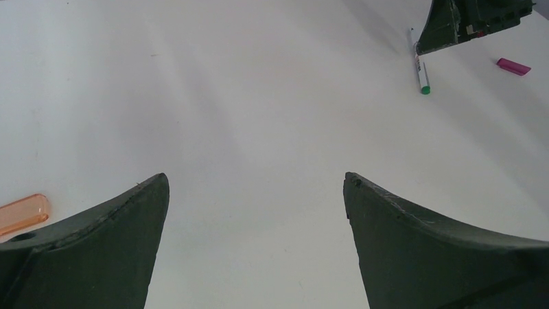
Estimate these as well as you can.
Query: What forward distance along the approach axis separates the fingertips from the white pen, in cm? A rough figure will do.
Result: 27cm
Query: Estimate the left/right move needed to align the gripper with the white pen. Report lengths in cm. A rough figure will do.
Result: right 23cm
